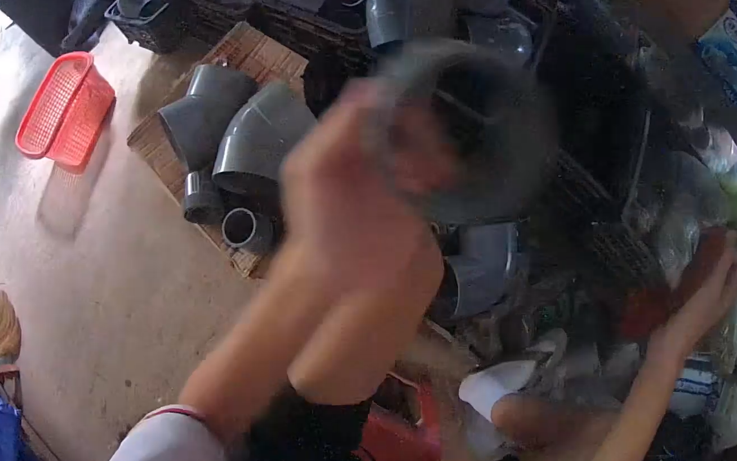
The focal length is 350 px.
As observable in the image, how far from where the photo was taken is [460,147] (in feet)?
2.119

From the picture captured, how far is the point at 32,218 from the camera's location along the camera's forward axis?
37.56 inches

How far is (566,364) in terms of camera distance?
681mm

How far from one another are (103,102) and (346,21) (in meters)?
0.981

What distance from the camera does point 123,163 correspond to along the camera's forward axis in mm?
1024

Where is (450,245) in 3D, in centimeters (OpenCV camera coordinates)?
(16.3, 3.0, 67.3)

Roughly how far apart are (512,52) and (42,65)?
231.4 centimetres

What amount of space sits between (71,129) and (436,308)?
131.8 cm

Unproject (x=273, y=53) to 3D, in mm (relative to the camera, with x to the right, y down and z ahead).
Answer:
(-212, -421, 720)

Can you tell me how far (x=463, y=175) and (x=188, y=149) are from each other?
1.772 ft

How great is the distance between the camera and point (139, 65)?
43.16 inches

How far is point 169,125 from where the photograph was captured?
0.581m

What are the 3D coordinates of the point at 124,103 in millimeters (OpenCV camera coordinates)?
(-968, -518, 1073)

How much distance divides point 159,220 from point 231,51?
1.963 feet

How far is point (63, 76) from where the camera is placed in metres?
0.854

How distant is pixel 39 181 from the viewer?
0.983 m

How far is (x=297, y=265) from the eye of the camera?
8.37 inches

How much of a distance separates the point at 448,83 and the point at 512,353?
1.929 feet
